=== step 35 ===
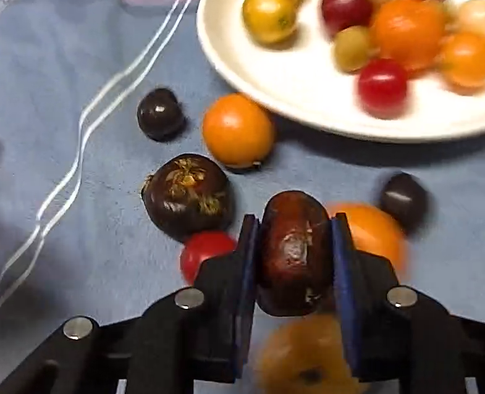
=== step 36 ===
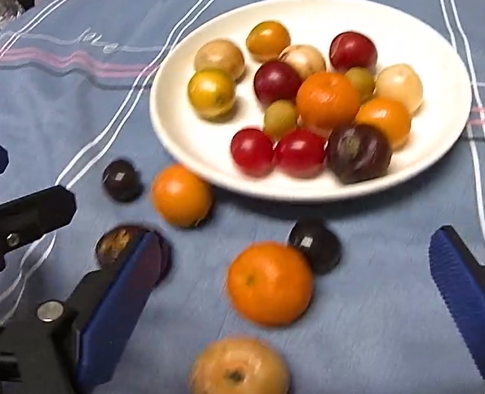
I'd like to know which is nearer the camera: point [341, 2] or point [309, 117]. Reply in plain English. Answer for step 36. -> Between point [341, 2] and point [309, 117], the lens is nearest to point [309, 117].
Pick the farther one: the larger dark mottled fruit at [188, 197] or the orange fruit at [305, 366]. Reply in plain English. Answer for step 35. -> Of the larger dark mottled fruit at [188, 197] and the orange fruit at [305, 366], the one sitting further away is the larger dark mottled fruit.
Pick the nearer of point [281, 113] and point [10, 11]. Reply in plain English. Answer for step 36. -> Of point [10, 11] and point [281, 113], the one nearer the lens is point [281, 113].
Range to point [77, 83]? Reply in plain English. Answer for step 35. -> In camera coordinates, point [77, 83] has a depth of 26cm.
